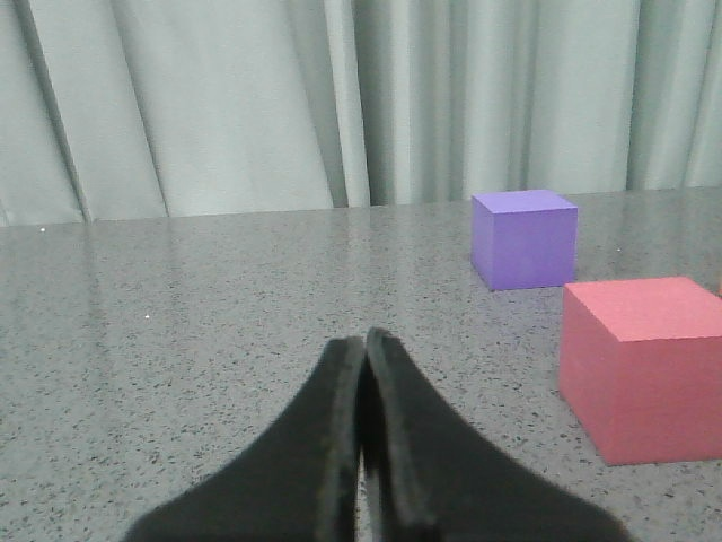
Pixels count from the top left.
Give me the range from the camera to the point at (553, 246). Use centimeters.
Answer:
39.8 cm
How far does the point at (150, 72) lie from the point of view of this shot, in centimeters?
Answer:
61.0 cm
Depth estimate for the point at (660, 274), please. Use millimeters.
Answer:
418 mm
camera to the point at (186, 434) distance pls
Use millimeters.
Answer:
269 mm
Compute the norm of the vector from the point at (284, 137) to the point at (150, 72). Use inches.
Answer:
6.3 in
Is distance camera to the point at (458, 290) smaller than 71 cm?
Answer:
yes
